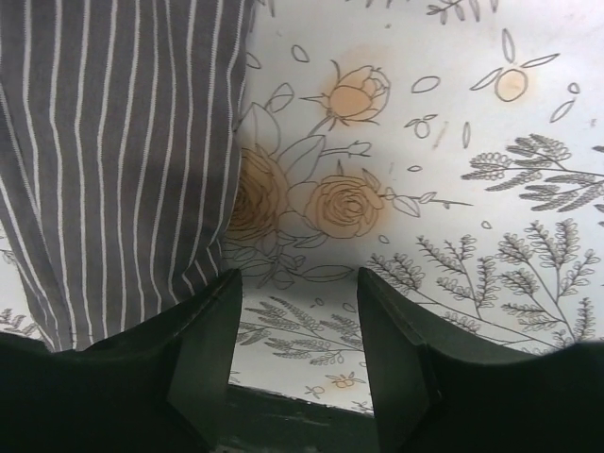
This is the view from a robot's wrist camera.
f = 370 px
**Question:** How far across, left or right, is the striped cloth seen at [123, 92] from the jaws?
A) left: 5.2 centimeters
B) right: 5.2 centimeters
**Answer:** A) left: 5.2 centimeters

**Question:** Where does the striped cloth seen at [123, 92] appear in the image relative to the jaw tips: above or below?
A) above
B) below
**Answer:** A) above

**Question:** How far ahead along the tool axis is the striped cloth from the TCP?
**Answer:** 2.0 centimeters

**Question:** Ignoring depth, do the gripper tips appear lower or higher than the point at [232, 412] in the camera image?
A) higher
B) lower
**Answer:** A) higher

